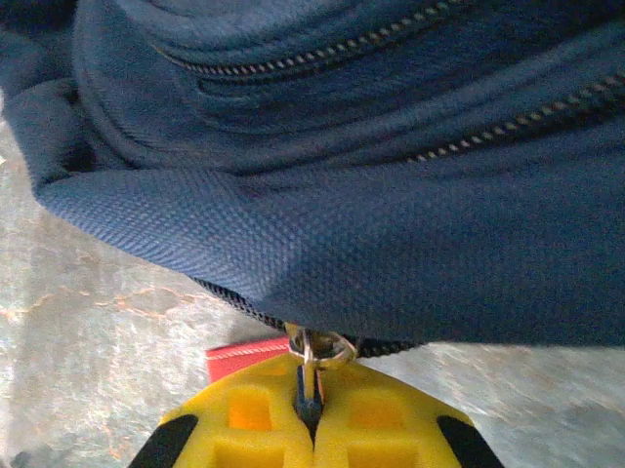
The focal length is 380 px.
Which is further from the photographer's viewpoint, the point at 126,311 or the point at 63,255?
the point at 63,255

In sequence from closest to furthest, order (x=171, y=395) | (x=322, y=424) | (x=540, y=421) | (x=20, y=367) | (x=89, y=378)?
(x=322, y=424) → (x=540, y=421) → (x=171, y=395) → (x=89, y=378) → (x=20, y=367)

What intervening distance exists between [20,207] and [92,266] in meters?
0.12

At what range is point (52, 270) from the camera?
29.9 cm

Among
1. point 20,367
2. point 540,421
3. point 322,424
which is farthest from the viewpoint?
point 20,367

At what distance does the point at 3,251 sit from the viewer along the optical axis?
0.34m

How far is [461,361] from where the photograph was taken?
0.479 feet

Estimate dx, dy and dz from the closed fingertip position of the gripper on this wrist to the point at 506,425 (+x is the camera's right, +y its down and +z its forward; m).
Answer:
(0.069, 0.036, 0.044)

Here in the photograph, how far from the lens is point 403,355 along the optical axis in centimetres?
15.7

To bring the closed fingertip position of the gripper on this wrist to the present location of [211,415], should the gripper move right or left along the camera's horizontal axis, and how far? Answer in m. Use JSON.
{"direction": "left", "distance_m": 0.018}

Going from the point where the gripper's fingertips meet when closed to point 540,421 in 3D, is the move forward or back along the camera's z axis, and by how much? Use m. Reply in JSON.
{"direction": "forward", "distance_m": 0.039}

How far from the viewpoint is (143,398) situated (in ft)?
0.79

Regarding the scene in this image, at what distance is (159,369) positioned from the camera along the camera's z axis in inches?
9.18

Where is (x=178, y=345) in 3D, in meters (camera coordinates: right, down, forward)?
(-0.082, 0.068, 0.225)

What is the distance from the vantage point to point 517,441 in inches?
5.35

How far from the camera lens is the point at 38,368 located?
1.007ft

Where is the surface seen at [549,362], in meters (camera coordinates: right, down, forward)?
(0.081, 0.046, 0.131)

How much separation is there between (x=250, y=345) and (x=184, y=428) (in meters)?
0.12

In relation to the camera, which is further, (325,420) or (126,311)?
(126,311)

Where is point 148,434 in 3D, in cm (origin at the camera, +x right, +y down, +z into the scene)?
(-10.6, 12.9, 23.9)

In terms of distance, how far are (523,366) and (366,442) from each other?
0.10 meters

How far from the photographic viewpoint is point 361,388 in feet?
0.24

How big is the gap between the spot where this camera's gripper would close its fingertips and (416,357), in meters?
0.07

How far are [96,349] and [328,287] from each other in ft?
0.84

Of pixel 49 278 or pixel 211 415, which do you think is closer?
pixel 211 415

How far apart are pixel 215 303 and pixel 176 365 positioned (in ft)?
0.17

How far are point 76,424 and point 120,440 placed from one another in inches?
2.09
